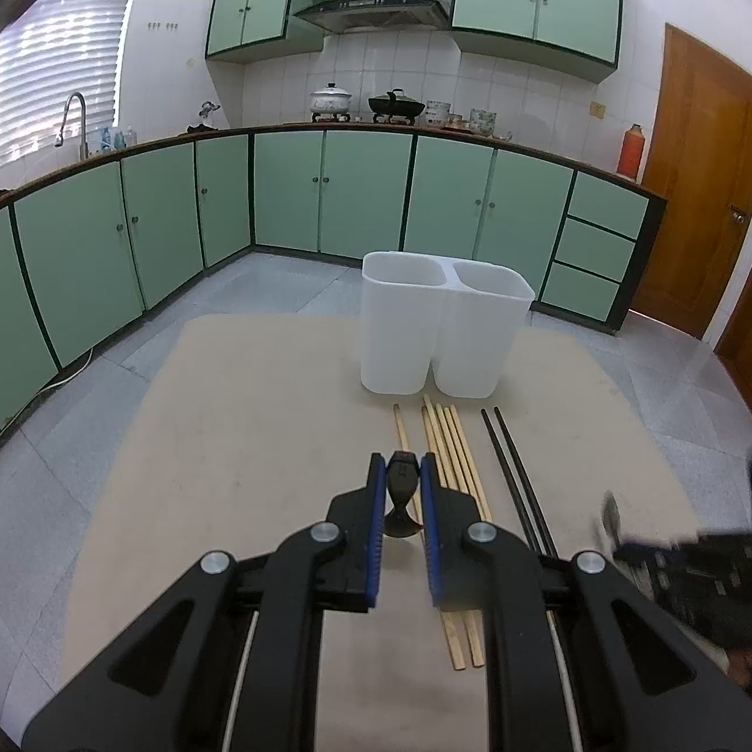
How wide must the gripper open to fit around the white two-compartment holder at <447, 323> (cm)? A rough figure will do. 14cm
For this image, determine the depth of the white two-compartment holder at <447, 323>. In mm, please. 304mm
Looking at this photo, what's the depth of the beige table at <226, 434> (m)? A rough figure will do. 0.29m
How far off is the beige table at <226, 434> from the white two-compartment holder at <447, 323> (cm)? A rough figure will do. 22cm
